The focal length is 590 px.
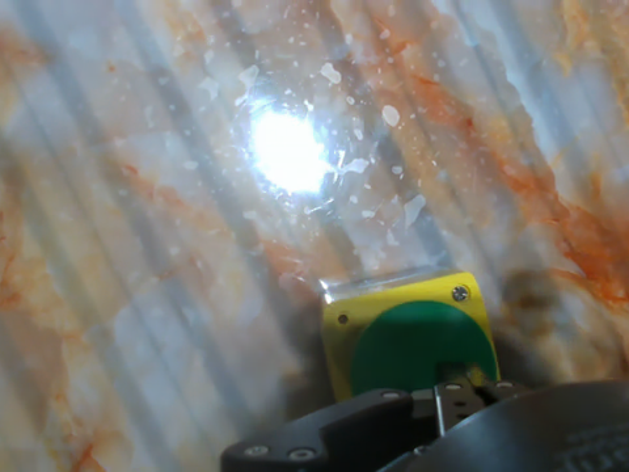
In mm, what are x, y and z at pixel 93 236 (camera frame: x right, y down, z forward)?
(-115, 0, 320)

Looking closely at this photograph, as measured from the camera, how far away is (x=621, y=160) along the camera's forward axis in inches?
12.69

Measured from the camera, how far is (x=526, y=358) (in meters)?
0.325

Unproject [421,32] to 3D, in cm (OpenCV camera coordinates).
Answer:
(5.8, -11.1, 31.9)

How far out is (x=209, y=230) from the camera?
0.321 metres

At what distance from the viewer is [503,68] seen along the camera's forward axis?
320mm

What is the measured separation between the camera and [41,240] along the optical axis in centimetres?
32.0

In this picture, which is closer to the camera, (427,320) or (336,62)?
(427,320)

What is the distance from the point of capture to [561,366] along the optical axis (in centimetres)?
32.6

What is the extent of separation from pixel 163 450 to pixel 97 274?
10.0cm

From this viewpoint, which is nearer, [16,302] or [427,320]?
[427,320]

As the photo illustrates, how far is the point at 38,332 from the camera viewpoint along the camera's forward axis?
32.1cm

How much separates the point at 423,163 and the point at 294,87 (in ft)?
0.266

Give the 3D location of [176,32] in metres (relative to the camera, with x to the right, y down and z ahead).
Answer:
(-0.072, -0.107, 0.318)

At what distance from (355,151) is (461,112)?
0.062 meters

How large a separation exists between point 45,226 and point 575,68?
297mm

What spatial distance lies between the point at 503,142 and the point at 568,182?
4.3cm

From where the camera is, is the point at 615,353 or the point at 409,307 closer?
the point at 409,307

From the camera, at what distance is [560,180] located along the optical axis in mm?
322

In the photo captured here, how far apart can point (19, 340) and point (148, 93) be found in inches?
5.70

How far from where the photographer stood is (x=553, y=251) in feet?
1.062
